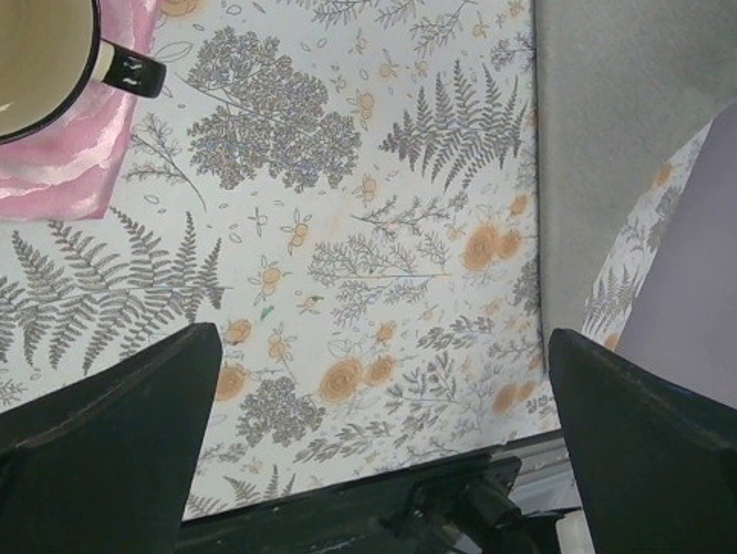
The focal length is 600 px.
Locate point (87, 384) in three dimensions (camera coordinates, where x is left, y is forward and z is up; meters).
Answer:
(0.047, 0.102, -0.018)

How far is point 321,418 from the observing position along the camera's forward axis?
0.496 metres

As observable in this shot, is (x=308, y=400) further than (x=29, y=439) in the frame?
Yes

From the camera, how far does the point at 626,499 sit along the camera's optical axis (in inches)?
3.95

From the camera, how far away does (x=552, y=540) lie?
1.930 feet

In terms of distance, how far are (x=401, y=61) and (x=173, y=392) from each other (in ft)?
1.096

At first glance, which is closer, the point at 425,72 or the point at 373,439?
the point at 425,72

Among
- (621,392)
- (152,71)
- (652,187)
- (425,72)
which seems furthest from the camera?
(652,187)

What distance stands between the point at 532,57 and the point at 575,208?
0.610 ft

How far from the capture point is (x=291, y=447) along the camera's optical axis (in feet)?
1.597

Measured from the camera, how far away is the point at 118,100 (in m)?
0.288

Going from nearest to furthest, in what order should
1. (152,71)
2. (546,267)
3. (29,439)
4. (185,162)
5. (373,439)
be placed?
(29,439)
(152,71)
(185,162)
(373,439)
(546,267)

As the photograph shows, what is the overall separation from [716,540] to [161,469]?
92 mm

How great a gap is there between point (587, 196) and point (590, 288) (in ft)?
0.439

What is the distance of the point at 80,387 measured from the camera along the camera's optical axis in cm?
10.1

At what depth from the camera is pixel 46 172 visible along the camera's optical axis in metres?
0.281

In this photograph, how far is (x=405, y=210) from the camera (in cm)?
46.1

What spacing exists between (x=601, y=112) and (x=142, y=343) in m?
0.459

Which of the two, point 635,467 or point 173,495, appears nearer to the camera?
point 635,467

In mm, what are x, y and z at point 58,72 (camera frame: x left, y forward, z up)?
(111, 216, 73)

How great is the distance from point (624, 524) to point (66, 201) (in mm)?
282

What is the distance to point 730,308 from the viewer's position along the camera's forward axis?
29.59 inches

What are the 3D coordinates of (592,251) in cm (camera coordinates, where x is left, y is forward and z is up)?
(-25.3, 66.8, 2.9)
